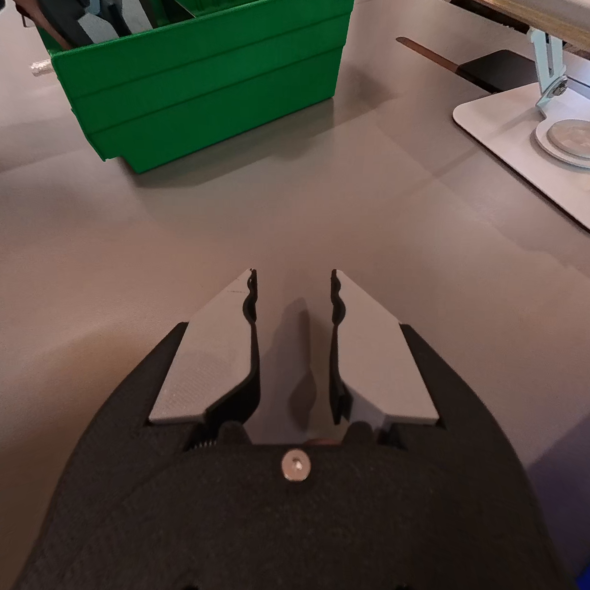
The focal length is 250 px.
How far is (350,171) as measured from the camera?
0.262 meters

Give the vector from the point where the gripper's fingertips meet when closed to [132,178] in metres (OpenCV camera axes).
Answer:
(-0.173, -0.111, 0.112)

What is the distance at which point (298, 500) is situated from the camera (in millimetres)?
45

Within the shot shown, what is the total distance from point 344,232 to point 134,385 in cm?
19.9

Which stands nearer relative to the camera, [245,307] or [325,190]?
[245,307]

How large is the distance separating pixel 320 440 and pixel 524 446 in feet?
0.403

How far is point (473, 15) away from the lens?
429mm

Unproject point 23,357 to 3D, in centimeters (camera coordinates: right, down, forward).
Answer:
(-19.9, 4.6, 18.2)

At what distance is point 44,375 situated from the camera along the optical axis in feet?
0.576

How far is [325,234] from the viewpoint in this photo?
0.740ft

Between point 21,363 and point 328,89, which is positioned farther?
point 328,89

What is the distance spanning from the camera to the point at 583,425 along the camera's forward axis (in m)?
0.153

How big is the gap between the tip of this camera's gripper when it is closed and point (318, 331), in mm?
55

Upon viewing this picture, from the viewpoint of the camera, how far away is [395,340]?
0.281 feet

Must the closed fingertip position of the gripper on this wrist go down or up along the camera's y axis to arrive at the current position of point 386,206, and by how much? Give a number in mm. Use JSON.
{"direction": "up", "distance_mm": 72}

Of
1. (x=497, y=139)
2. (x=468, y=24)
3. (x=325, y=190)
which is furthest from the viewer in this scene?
(x=468, y=24)

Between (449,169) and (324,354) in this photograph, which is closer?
(324,354)

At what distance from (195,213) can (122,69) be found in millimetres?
111

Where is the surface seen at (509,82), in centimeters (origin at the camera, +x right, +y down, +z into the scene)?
(28.5, -28.3, 33.0)

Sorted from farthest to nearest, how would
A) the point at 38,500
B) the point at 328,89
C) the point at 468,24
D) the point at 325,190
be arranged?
the point at 468,24 → the point at 328,89 → the point at 325,190 → the point at 38,500

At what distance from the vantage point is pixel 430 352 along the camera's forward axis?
0.081 meters

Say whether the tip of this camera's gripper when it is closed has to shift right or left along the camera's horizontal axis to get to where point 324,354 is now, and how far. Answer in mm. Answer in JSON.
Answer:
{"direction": "right", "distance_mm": 22}

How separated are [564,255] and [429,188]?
0.407ft

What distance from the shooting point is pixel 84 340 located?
186 mm

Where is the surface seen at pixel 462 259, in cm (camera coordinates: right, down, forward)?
(14.2, -3.0, 21.0)

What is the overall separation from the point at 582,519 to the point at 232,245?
0.283 meters

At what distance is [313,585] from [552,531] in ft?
0.606
